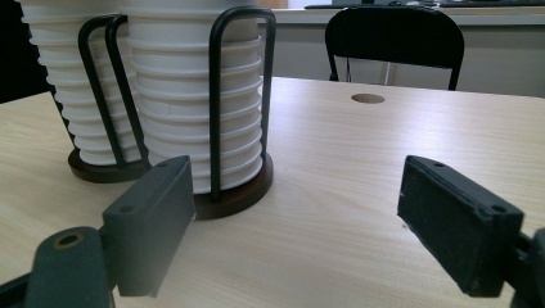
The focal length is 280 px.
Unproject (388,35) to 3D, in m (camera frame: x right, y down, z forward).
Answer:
(0.363, -0.369, 0.865)

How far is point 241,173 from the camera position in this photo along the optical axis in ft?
0.656

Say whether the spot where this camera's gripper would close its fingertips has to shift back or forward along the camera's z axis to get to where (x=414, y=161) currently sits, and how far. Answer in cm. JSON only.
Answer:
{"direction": "back", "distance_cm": 1.9}

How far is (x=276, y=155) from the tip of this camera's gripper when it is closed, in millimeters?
163

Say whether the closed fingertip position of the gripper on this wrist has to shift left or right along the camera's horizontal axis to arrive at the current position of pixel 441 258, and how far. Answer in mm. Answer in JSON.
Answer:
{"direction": "right", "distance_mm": 41}

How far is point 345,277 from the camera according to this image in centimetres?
15.4

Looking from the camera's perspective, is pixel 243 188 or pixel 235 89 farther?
pixel 243 188

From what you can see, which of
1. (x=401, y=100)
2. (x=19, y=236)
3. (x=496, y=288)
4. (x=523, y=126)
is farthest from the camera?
(x=401, y=100)

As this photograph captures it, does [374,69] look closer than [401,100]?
No

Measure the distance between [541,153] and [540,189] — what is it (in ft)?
0.246

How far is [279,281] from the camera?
15.3 centimetres

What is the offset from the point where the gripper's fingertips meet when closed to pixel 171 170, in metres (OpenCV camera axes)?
(-0.040, -0.001, -0.026)

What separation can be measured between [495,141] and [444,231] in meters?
0.285

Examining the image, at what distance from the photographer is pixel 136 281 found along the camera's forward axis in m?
0.066

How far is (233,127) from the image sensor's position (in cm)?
18.2

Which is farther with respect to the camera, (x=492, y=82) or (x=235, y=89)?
(x=492, y=82)

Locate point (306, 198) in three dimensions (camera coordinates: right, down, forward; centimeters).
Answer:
(2.7, 3.5, 21.7)

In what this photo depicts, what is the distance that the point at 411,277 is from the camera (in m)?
0.153

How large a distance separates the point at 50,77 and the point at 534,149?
0.440 metres

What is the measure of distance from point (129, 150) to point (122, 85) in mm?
71

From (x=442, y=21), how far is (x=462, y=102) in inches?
19.00

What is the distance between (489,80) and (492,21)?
0.840 ft

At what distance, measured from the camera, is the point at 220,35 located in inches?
5.71

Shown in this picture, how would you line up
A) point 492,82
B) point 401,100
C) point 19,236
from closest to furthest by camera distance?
point 19,236
point 401,100
point 492,82

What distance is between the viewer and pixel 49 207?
0.214 meters

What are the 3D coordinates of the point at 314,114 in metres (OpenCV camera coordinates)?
(0.055, -0.051, 0.369)

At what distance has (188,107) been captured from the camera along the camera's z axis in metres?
0.168
